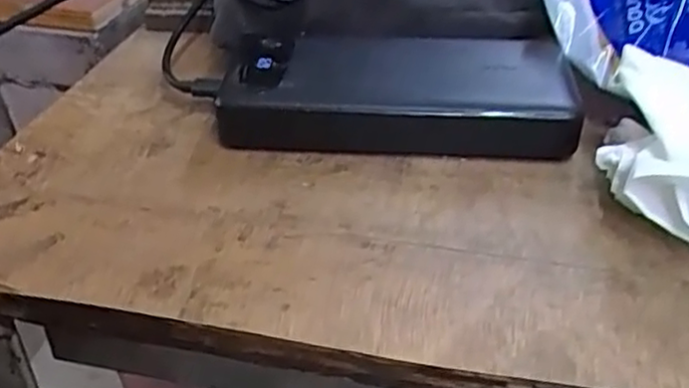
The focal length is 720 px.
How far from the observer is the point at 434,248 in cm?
25.7

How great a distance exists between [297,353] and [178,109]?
159 mm

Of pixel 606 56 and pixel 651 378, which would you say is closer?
pixel 651 378

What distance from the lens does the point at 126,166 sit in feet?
0.99

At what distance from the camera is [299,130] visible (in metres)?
0.30

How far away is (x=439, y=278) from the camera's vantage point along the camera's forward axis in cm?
24.7

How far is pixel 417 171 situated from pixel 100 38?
33.2 cm

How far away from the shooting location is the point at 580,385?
0.693 ft

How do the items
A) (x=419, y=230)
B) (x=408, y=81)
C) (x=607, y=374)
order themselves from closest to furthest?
(x=607, y=374) → (x=419, y=230) → (x=408, y=81)

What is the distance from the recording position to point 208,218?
10.86 inches

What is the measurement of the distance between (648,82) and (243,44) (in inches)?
7.38

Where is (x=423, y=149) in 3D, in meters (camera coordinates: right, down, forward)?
(0.034, -0.019, 0.306)

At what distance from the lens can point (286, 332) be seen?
0.23 m

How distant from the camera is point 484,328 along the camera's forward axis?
0.23 meters

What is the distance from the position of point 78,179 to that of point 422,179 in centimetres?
14.2

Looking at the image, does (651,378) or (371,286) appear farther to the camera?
(371,286)

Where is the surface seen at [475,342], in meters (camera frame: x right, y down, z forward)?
(0.041, 0.047, 0.225)

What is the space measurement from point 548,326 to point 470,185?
0.256 ft

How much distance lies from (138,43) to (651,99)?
0.882ft

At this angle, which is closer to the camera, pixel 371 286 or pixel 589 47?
pixel 371 286

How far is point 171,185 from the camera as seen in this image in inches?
11.46

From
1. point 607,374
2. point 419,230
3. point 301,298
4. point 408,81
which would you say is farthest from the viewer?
point 408,81

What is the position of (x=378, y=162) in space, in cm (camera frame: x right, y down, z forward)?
(1.5, -1.3, 30.4)
